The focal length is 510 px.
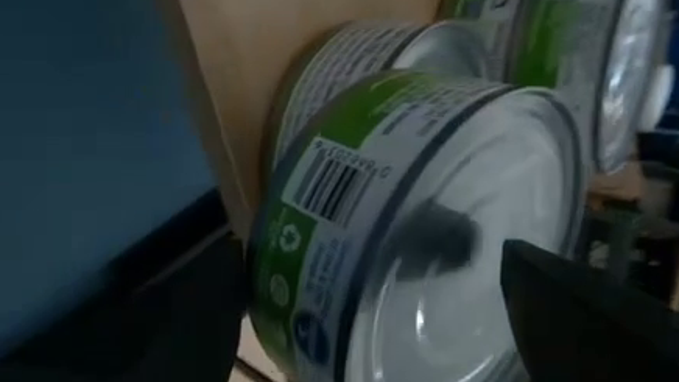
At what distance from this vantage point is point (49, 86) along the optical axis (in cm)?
22.5

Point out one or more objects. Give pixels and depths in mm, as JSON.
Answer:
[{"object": "tin", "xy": [432, 237], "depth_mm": 100}]

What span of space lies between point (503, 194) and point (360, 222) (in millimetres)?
41

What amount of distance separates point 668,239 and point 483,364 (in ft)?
12.09

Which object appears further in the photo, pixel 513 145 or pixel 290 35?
pixel 290 35

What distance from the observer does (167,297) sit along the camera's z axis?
0.08m

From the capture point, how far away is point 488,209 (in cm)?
11.2

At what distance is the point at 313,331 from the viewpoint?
0.09 metres

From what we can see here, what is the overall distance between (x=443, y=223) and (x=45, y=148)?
0.674 feet

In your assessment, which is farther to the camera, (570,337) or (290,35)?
(290,35)

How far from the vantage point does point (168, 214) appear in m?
0.29

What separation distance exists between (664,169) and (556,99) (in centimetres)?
379.8

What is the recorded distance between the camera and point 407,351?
10.8 cm

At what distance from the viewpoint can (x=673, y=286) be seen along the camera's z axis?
3371mm

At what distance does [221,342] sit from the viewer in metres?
0.09

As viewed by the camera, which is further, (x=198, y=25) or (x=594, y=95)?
(x=594, y=95)

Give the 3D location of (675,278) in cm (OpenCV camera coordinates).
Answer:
(216.2, 56.1, 334.9)

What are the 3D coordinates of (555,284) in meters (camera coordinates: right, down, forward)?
(0.035, 0.015, 0.084)
